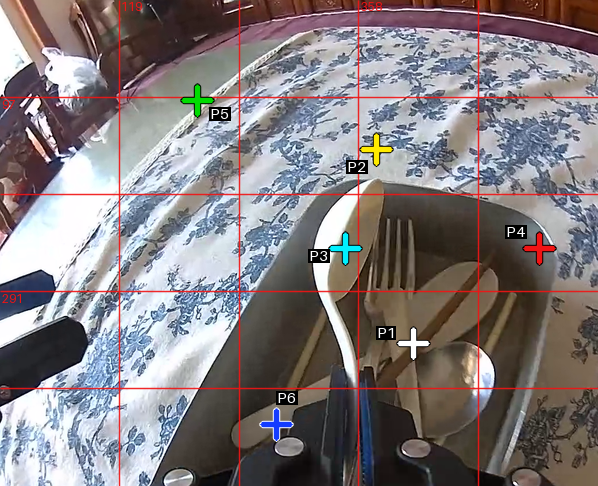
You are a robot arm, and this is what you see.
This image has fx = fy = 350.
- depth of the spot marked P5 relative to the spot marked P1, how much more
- 0.367m.
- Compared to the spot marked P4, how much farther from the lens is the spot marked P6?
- 0.022m.
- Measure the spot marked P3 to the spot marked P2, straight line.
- 0.174m.
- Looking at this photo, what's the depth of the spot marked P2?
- 0.284m.
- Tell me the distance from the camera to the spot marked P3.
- 0.137m.
